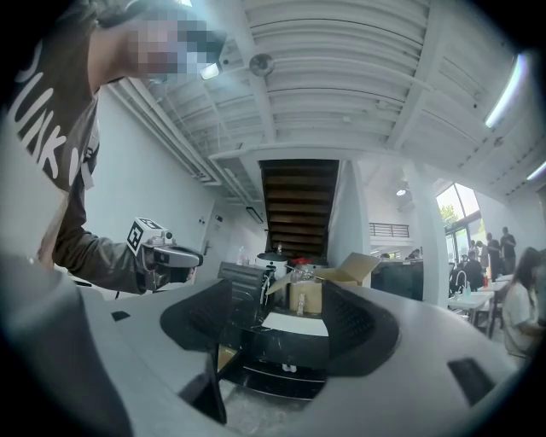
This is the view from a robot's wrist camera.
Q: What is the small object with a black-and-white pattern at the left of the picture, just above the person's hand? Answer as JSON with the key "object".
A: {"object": "white cube with black square markers"}
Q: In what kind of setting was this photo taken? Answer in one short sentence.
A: It was taken in a large indoor space with white walls and a high white ceiling.
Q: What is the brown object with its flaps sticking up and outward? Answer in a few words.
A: An open cardboard box
Q: In this picture, how far from the camera is the point at 180,181? Give it in m.
A: 1.95 metres.
